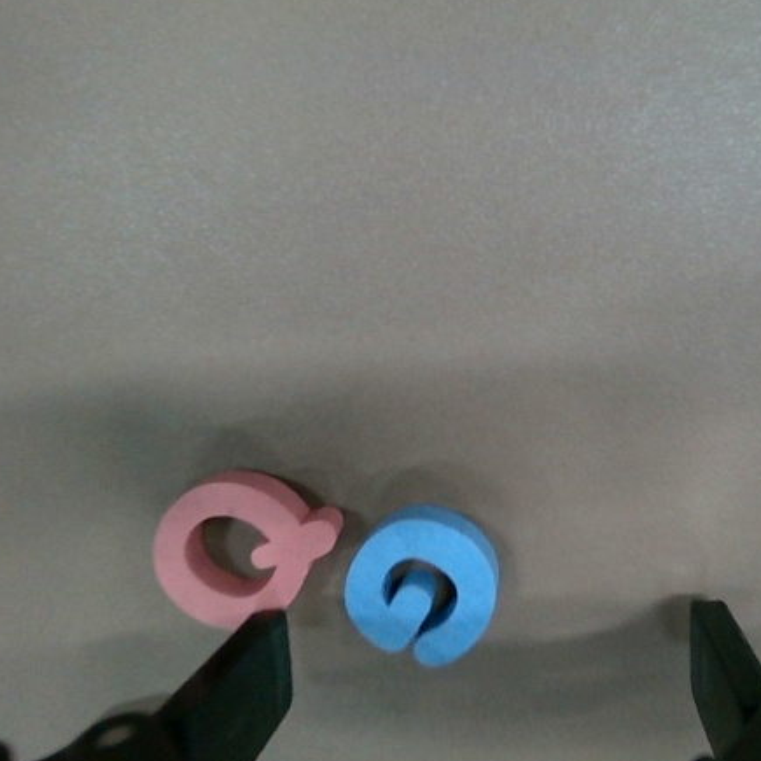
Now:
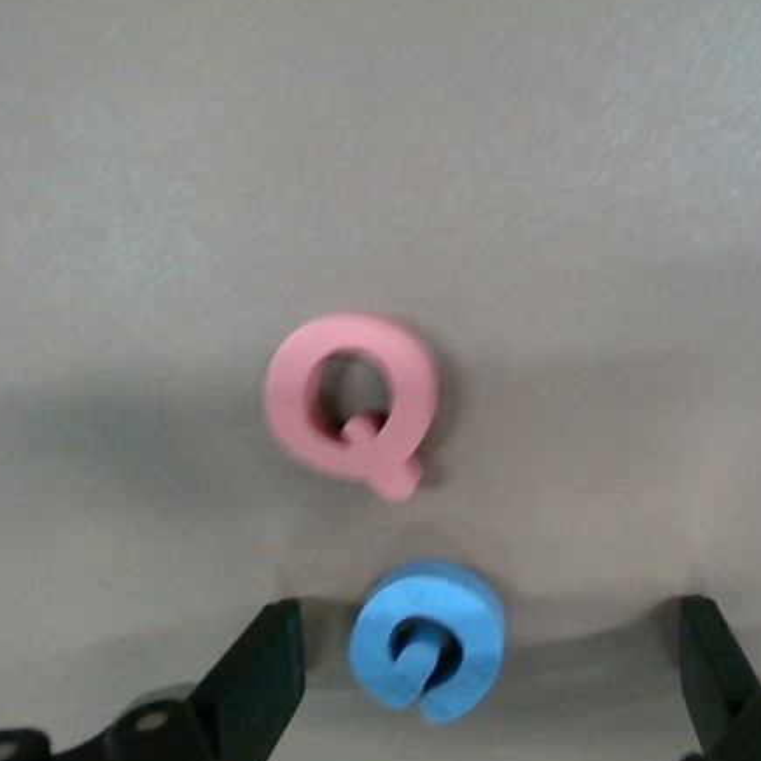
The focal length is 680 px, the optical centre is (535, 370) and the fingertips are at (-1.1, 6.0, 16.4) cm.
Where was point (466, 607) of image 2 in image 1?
[460, 550]
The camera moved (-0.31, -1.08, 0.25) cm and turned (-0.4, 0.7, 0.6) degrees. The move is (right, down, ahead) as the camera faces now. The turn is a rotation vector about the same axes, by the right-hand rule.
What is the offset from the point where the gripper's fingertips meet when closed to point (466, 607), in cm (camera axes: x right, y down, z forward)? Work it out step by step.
Same point in image 1: (460, 550)
Lens distortion: small
Corrected for the turn = (460, 550) rotated by (0.4, -0.7, -0.6) degrees = (454, 546)
Disparity in y = 546 - 607 = -61 px
Pixels from centre = 546 - 370 = 176 px
Depth = (focal length × move down - pixels from centre × move ahead) / disparity = (680 × (-1.08) - 176 × 0.25) / (-61) = (-734.4 - 44) / (-61) = -778.4 / (-61) = 12.8 cm
Right of the camera = (x - centre x) × depth / focal length = (466 - 535) × 12.8 / 680 = -1.3 cm
Down from the camera = (y - centre y) × depth / focal length = (607 - 370) × 12.8 / 680 = 4.5 cm
From the fingertips = (right, down, depth) - fingertips = (-1.3, 4.5, 12.8) - (-1.1, 6.0, 16.4) = (-0.2, -1.5, -3.6) cm
Would closing now pinch that exact spot? no
